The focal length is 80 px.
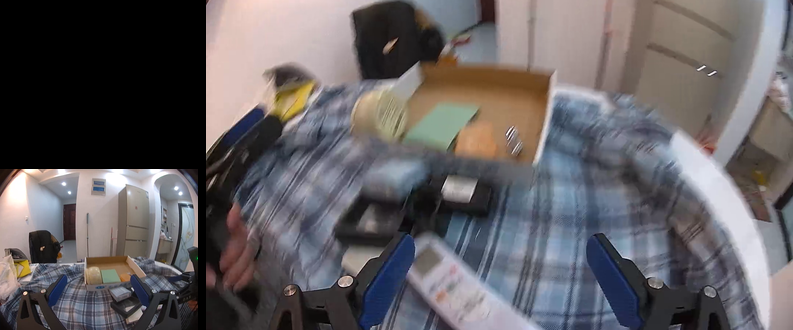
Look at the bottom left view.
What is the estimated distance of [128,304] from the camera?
184mm

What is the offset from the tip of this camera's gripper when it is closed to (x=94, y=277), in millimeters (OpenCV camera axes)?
(-12, 42, 97)

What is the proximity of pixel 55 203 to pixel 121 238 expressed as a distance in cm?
326.6

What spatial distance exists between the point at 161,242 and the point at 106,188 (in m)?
1.892

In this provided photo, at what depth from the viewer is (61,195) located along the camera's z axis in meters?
2.582

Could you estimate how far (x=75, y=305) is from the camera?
178 millimetres

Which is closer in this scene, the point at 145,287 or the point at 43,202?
the point at 145,287

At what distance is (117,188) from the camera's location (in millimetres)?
1301

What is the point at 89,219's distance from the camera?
1537mm

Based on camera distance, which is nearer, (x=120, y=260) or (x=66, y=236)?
(x=120, y=260)

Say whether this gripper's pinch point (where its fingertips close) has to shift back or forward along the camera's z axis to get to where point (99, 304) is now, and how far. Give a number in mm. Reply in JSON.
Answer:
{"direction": "forward", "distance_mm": 62}

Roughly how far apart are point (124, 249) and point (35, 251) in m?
1.672

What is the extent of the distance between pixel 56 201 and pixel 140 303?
399.6 centimetres

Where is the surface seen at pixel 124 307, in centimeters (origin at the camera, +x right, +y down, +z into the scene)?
(7.8, 16.5, 17.4)

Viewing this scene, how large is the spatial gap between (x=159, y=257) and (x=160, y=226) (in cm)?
137.4

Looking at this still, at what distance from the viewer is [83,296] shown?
0.217 m

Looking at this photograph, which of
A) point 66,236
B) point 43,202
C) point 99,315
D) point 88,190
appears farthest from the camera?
point 66,236

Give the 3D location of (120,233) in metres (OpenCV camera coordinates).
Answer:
(0.451, -0.403, 1.501)

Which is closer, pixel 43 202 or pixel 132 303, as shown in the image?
pixel 132 303

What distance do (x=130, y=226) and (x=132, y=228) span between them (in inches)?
2.67

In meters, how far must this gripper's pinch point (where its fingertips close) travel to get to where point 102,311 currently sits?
0.137

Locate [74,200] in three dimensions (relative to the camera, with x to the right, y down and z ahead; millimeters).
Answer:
(-1408, -2942, 3396)

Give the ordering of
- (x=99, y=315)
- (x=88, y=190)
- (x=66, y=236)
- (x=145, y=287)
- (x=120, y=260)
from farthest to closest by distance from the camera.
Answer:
(x=66, y=236), (x=88, y=190), (x=120, y=260), (x=99, y=315), (x=145, y=287)

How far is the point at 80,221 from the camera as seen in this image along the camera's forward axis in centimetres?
153.6

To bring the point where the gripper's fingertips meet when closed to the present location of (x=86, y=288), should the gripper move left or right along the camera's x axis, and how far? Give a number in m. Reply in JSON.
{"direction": "left", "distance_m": 0.039}

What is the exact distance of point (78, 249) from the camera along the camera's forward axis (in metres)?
1.747

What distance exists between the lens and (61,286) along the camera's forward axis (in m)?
0.084
